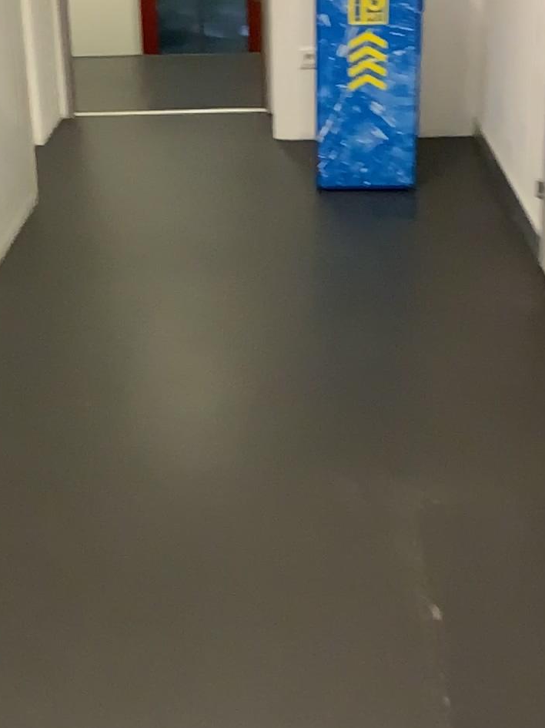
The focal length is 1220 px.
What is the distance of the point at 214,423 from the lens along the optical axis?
116 inches

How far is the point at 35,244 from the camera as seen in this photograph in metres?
4.02

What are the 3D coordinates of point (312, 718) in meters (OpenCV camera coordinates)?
(0.06, 0.57, 2.09)

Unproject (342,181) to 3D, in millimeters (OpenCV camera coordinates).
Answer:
(253, -661, 4421)

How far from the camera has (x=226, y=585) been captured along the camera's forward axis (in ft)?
7.88

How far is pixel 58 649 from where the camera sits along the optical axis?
2232 millimetres

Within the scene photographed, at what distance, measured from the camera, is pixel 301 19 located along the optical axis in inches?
185

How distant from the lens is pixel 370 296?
363cm

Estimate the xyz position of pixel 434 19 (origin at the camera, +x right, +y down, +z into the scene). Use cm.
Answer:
(66, -139, 490)

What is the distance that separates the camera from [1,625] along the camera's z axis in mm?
2281

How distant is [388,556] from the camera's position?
2.49 meters

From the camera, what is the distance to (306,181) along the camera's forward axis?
459 centimetres
